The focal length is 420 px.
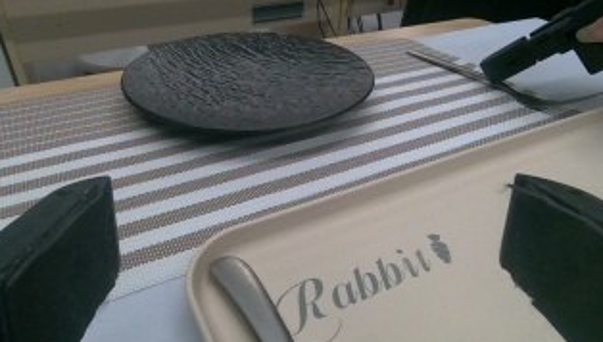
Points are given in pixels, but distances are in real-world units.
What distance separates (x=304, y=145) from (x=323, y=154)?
17 mm

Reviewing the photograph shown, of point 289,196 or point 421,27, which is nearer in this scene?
point 289,196

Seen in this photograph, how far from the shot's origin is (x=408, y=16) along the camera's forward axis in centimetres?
152.6

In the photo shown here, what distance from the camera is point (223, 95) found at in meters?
0.34

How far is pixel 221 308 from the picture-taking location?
17.5 centimetres

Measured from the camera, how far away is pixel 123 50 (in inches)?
52.94

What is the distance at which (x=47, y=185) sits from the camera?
24.1 cm

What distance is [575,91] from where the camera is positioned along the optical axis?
1.309 feet

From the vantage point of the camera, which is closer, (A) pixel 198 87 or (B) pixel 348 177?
(B) pixel 348 177

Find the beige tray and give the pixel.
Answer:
(452, 319)

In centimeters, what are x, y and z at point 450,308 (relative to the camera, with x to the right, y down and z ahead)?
(6.4, 6.0, 18.8)

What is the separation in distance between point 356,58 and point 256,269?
0.804 feet

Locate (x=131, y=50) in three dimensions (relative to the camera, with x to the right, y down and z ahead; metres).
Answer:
(-0.579, -0.409, 1.366)

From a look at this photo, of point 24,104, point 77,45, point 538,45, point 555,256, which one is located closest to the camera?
point 555,256

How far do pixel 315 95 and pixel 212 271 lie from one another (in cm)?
19.5

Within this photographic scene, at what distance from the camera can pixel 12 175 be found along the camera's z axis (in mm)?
247

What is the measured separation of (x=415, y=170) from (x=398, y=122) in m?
0.08

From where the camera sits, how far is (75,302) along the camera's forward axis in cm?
7.2
